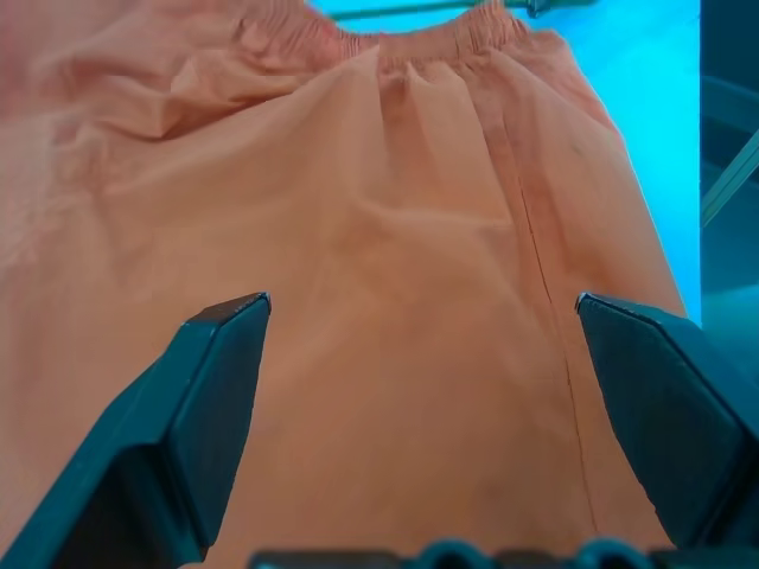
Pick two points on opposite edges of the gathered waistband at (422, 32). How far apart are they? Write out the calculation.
Actual size ≈ 15.9 cm
Endpoints: (242, 32), (528, 32)
Size in pixels = 528 - 242 = 286 px
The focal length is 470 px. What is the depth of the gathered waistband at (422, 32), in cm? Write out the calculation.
Depth = focal length · actual size / size in pixels = 470 · 15.9 / 286 = 26.1 cm
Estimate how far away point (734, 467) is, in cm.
6.1
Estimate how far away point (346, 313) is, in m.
0.17
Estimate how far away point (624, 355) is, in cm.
8.7
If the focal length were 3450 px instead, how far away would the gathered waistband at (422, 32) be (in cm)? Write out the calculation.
Depth = focal length · actual size / size in pixels = 3450 · 15.9 / 286 = 191.8 cm
